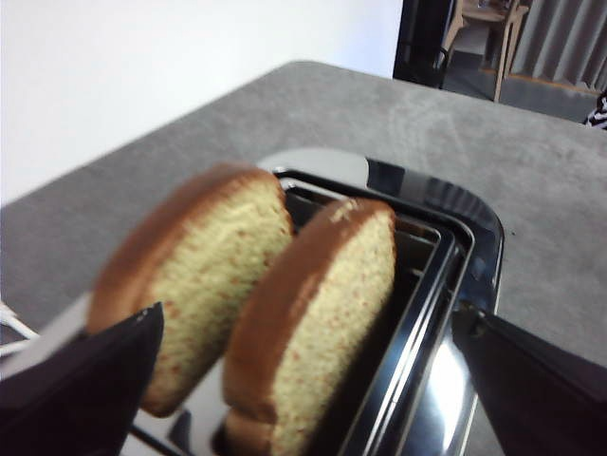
> How far is the bread at <306, 318> laterally from where the fingertips are?
1 millimetre to the left
> From this vantage point, how far off is the bread at <306, 318>?
134 millimetres
